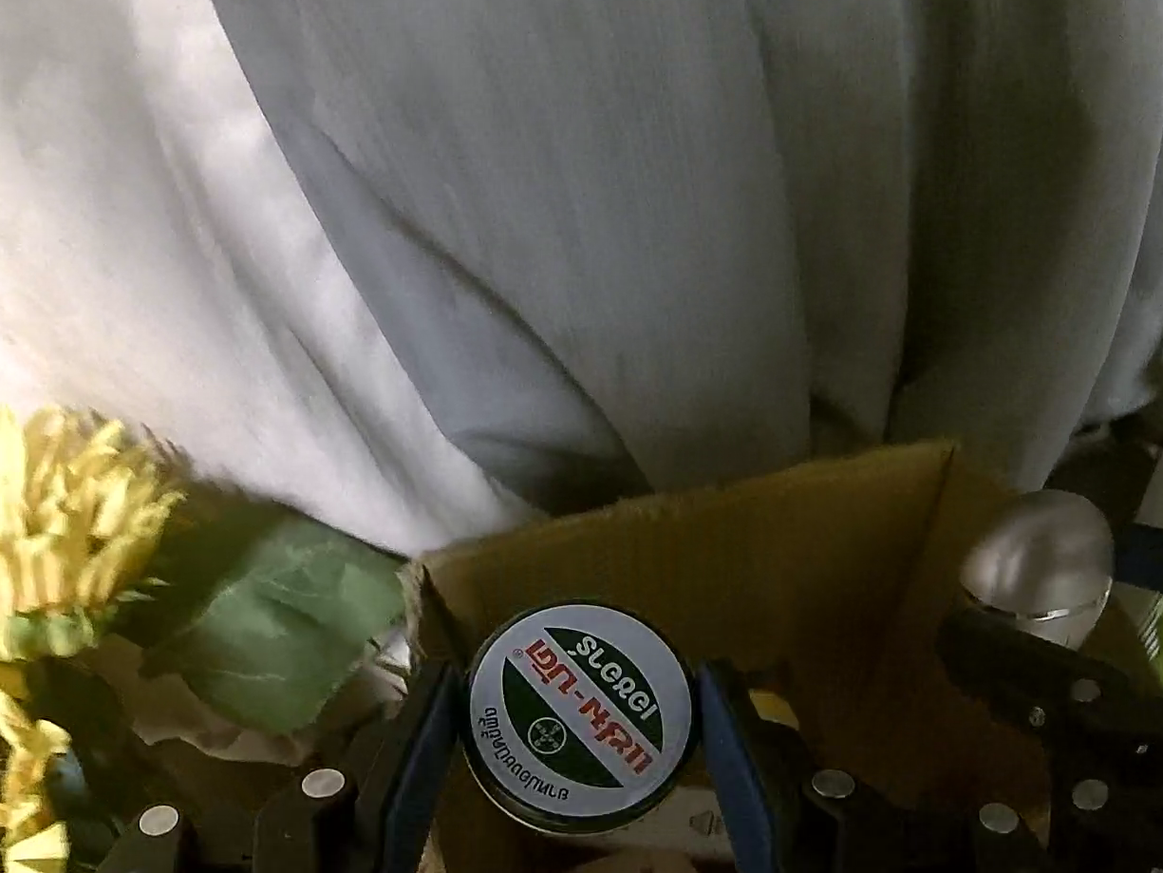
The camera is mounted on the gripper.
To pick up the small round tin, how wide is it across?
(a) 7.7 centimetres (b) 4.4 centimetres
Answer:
b
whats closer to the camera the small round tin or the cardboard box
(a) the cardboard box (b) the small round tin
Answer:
b
